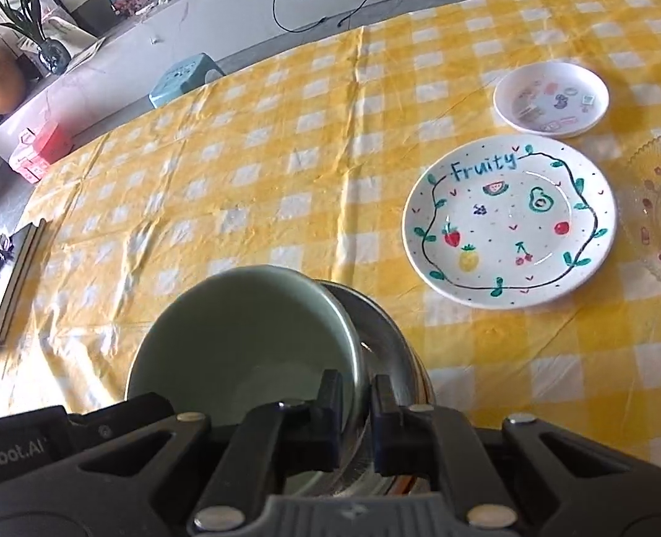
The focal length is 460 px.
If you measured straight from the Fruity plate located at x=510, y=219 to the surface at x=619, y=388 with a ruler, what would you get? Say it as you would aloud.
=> Thirteen centimetres
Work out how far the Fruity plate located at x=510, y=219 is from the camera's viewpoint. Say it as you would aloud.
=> Twenty-nine centimetres
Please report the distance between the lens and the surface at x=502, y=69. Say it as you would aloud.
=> Thirty-nine centimetres
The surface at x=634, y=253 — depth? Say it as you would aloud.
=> Twenty-five centimetres
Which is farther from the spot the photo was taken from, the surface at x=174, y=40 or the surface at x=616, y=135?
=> The surface at x=174, y=40
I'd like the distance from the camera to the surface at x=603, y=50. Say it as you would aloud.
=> Thirty-five centimetres
